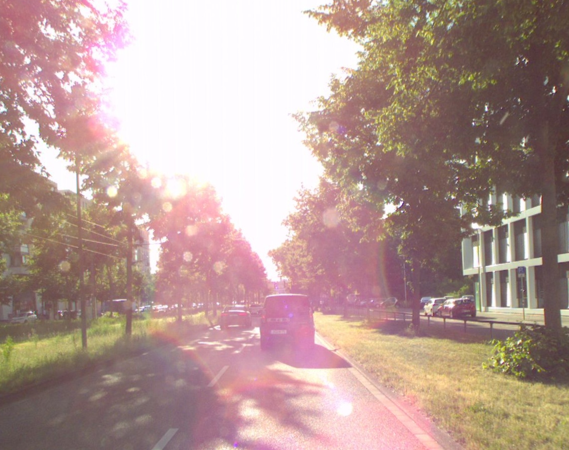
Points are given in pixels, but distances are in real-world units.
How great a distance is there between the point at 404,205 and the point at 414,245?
9.84ft

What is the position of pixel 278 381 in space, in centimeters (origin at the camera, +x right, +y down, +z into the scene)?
(-12, 291, 893)

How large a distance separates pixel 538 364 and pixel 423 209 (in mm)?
9514

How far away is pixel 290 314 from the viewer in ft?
47.7

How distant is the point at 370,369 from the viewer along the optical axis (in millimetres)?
9874

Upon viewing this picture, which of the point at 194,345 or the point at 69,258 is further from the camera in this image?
the point at 69,258

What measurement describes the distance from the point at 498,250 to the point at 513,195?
3172 cm

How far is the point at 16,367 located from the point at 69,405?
2971 millimetres

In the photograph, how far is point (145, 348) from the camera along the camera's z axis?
1538 centimetres

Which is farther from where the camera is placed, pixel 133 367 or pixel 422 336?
pixel 422 336

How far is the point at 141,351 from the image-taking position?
14921 millimetres

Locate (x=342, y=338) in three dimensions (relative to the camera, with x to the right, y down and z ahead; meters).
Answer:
(2.04, 3.98, 16.92)

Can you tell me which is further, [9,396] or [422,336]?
[422,336]

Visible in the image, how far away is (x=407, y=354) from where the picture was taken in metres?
11.8

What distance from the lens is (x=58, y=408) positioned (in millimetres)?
6964

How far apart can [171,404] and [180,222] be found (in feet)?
65.7

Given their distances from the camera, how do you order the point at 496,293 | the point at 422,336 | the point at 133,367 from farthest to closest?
the point at 496,293, the point at 422,336, the point at 133,367

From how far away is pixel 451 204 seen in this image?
1726cm

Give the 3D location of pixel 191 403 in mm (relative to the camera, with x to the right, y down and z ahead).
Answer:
(-1428, 2664, 7101)

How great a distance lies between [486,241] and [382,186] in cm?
2936

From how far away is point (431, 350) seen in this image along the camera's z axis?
491 inches

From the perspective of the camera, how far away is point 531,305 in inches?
1325

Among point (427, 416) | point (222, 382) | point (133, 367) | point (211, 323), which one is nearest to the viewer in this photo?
point (427, 416)
